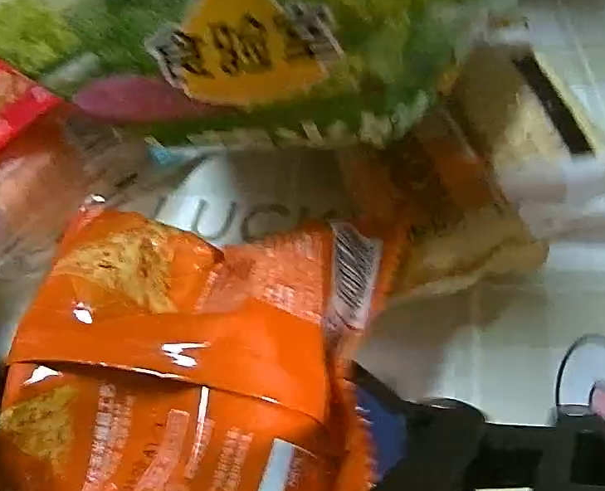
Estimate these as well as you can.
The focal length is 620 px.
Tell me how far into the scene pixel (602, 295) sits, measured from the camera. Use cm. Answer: Roughly 18.8 cm.
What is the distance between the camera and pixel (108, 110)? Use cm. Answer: Approximately 15.4 cm.
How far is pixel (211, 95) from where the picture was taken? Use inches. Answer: The depth is 5.7 in.
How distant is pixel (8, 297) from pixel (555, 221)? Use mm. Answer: Somewhere around 201 mm.
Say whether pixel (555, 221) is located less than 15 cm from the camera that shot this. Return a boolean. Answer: False
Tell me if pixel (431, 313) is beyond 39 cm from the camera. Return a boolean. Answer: False
